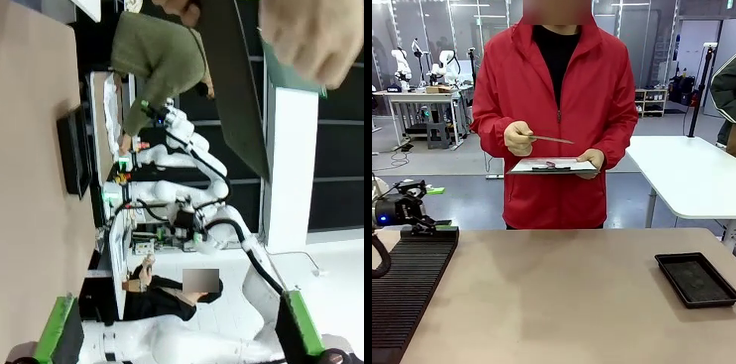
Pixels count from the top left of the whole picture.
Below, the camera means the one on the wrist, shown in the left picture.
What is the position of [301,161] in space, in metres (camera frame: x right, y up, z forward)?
(1.688, 0.304, 4.873)

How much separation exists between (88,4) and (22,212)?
0.822m

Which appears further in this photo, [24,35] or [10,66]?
[24,35]

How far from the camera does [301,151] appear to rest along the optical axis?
4.830 meters

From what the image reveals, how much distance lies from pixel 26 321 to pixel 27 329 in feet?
0.043

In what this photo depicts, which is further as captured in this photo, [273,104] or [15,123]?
[273,104]

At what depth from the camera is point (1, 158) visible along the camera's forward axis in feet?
1.347

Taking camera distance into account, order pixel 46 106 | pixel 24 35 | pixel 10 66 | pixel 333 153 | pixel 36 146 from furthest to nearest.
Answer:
1. pixel 333 153
2. pixel 46 106
3. pixel 36 146
4. pixel 24 35
5. pixel 10 66

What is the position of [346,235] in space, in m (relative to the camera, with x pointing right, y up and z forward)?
(2.709, -0.856, 5.445)

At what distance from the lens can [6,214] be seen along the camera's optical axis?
0.418 m

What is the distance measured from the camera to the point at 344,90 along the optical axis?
4754 millimetres

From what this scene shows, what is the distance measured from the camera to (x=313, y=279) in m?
4.531

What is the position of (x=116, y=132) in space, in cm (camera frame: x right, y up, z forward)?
(-44.6, 34.1, 241.5)

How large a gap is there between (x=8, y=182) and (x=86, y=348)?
2.075 ft

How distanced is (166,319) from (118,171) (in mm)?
1559

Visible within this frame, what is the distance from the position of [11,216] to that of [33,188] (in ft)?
0.313

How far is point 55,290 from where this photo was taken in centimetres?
59.7

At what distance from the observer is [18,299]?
1.393ft

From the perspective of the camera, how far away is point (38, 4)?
2.275 m

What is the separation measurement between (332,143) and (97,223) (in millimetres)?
4213

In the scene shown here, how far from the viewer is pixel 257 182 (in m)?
5.244

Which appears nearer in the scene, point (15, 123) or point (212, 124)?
point (15, 123)

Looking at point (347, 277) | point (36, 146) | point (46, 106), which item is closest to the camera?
point (36, 146)
